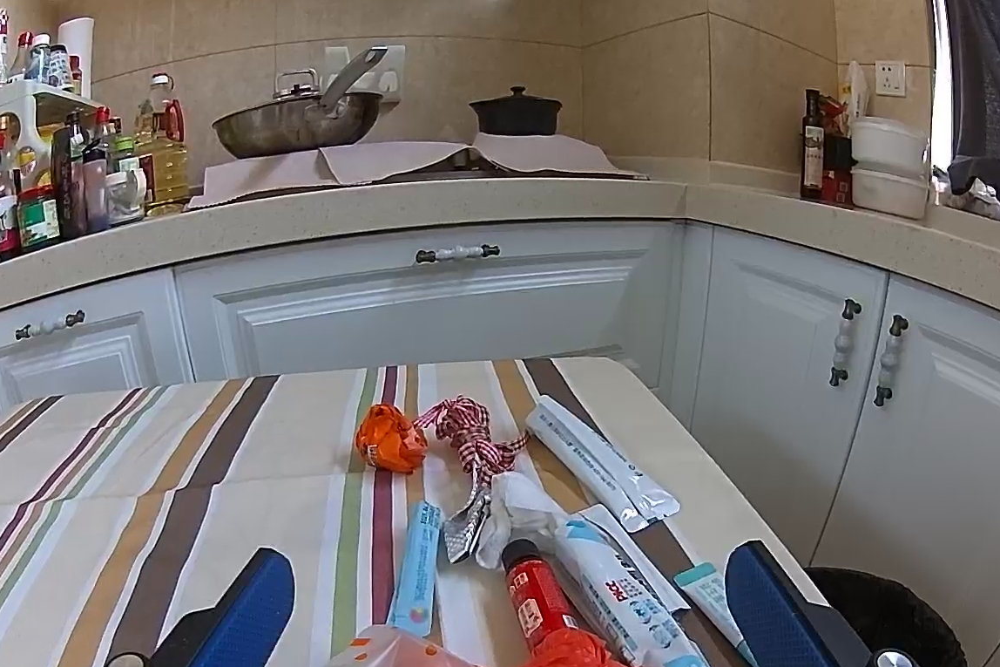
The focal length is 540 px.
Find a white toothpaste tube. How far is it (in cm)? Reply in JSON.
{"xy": [631, 612], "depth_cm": 21.2}
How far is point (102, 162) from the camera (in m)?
0.559
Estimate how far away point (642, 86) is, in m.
1.016
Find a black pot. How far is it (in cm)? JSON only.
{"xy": [516, 111], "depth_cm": 92.3}
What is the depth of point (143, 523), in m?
0.293
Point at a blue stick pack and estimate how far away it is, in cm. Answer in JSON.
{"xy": [417, 568], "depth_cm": 26.2}
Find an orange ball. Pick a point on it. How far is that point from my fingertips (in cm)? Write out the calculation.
Where the fingertips would meet: at (507, 544), depth ≈ 13.1 cm
Orange ball: at (388, 437), depth ≈ 35.0 cm
Ahead = object depth − fingertip depth = 35.0 − 13.1 = 21.9 cm
Right of the fingertips ≈ -7.9 cm
Down from the fingertips ≈ -1.3 cm
Straight-line distance = √(ahead² + right² + down²) = √(21.9² + (-7.9)² + (-1.3)²) = 23.3 cm
